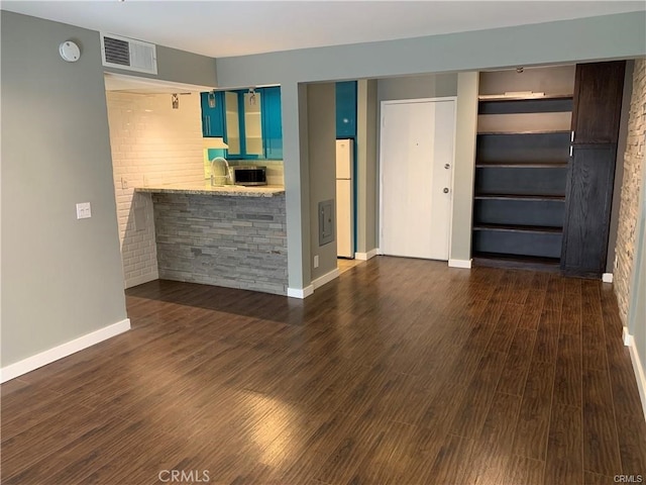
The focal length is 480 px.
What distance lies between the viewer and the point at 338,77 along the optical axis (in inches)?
169

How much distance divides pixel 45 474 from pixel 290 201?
3.09m

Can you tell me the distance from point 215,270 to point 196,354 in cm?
186

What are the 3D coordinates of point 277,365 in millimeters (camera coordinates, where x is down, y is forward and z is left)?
(868, 3410, 325)

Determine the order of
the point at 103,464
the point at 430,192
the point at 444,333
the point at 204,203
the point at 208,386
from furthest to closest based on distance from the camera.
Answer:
1. the point at 430,192
2. the point at 204,203
3. the point at 444,333
4. the point at 208,386
5. the point at 103,464

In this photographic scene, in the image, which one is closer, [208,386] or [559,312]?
[208,386]

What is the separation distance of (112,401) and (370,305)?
248 centimetres

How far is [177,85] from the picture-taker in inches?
178

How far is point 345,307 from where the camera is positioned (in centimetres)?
461

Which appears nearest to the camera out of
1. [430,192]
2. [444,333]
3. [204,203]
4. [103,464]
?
[103,464]

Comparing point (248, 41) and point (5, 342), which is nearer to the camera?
point (5, 342)

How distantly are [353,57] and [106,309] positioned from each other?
2.97 meters

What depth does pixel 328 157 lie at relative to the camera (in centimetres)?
528

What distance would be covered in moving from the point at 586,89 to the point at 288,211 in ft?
11.1

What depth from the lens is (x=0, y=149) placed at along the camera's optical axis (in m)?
3.07

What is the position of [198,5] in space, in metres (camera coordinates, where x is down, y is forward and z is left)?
(-1.47, 2.99, 0.77)

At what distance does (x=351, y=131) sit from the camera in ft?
20.8

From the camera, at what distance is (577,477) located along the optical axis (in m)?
2.23

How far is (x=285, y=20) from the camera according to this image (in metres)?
3.39

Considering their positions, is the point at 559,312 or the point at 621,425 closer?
the point at 621,425

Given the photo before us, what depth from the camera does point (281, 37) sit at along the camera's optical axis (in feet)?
12.9

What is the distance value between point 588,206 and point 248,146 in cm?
395

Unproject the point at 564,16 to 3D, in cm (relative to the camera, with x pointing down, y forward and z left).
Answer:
(-156, 333, -167)
